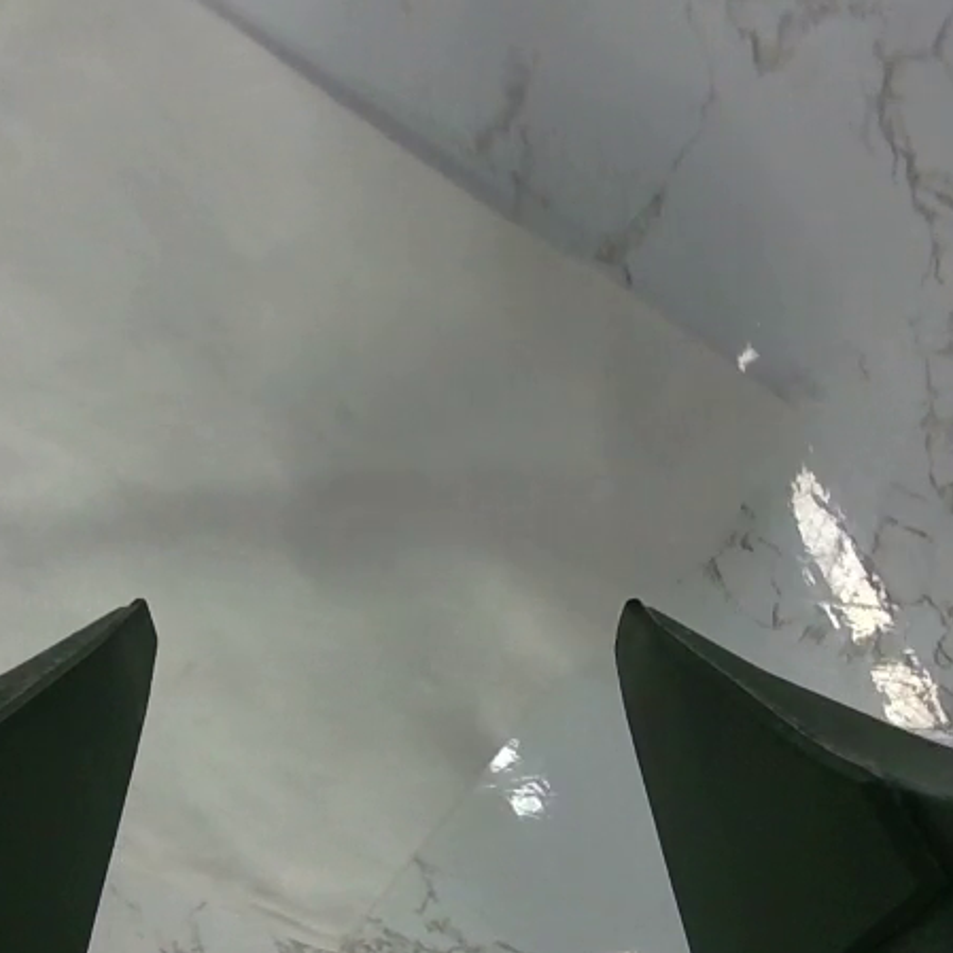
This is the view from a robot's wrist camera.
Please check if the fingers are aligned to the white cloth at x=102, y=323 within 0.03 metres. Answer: no
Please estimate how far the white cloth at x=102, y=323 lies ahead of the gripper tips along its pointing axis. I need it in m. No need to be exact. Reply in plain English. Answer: The forward distance from the fingertips along the gripper's axis to the white cloth at x=102, y=323 is 0.08 metres.
